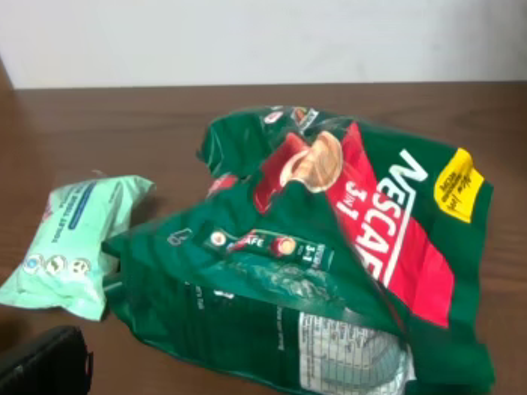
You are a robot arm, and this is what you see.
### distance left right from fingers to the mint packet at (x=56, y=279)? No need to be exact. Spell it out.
One hundred eighty-two millimetres to the left

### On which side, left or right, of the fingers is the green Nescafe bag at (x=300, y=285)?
Left

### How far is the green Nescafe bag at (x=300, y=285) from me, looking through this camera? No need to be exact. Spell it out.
Two hundred thirty-three millimetres

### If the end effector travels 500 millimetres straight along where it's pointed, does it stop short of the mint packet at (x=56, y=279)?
No

